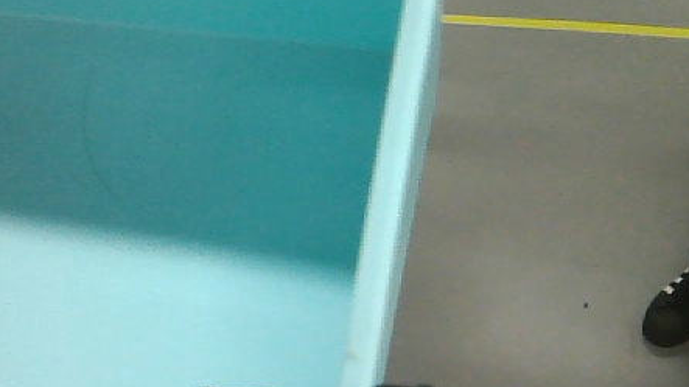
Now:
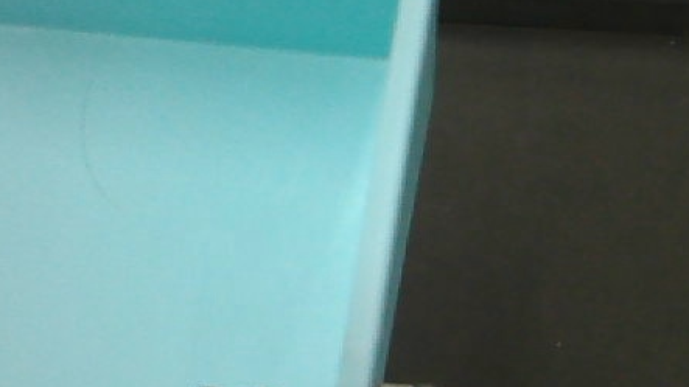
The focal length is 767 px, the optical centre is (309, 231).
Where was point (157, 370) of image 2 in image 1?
[164, 351]
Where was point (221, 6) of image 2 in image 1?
out of view
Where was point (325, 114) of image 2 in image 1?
[335, 99]
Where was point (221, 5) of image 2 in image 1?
out of view
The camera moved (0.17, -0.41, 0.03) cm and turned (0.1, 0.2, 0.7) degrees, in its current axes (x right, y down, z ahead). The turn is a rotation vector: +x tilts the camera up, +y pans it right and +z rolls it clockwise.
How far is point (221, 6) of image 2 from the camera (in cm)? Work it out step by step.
Same point in image 1: out of view, so can't triangulate
Estimated depth: about 22.7 cm
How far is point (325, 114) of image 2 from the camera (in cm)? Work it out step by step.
Same point in image 1: (335, 99)
Lens distortion: small
With the camera's turn undone = (335, 99) rotated by (-0.1, -0.2, -0.7) degrees = (331, 100)
Parallax in y = 100 - 114 = -14 px
Pixels from centre = 100 - 231 = -131 px
Depth = (focal length * move down - pixels from centre * move ahead) / parallax = (767 * (-0.41) - (-131) * 0.03) / (-14) = (-314.47 - (-3.93)) / (-14) = -310.54 / (-14) = 22.2 cm
